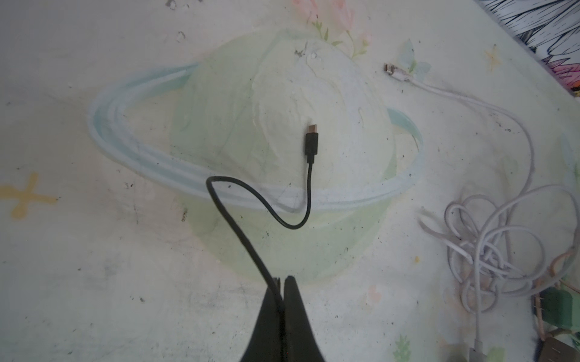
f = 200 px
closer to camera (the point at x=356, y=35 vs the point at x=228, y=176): the point at x=228, y=176
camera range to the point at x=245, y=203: 5.9in
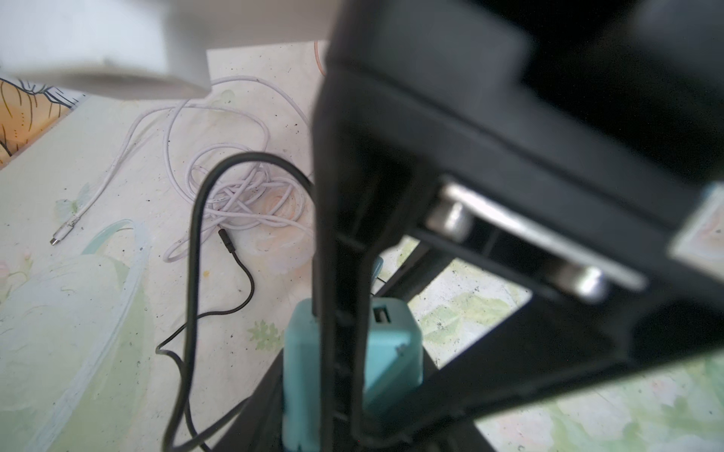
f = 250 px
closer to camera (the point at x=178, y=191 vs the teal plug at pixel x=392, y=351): the teal plug at pixel x=392, y=351
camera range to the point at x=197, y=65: 2.7in
